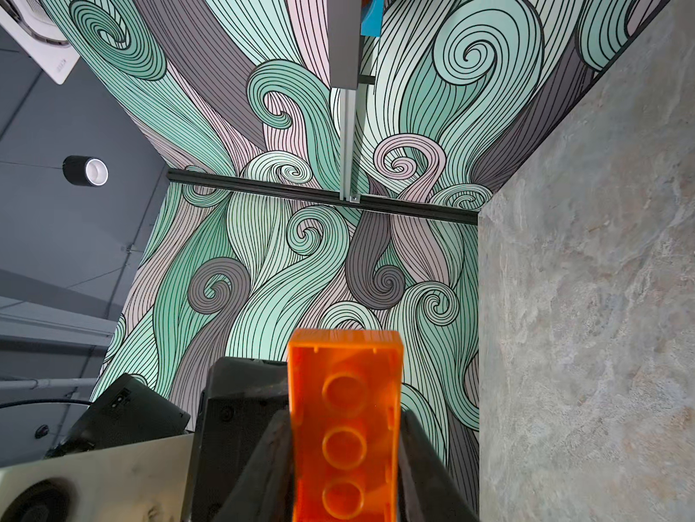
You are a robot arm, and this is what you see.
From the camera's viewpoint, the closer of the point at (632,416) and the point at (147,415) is the point at (147,415).
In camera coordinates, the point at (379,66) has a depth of 49.6 centimetres.
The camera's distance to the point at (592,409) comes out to 37.5 centimetres.
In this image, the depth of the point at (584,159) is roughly 42.8 centimetres.
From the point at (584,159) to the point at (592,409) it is 31.4 centimetres.
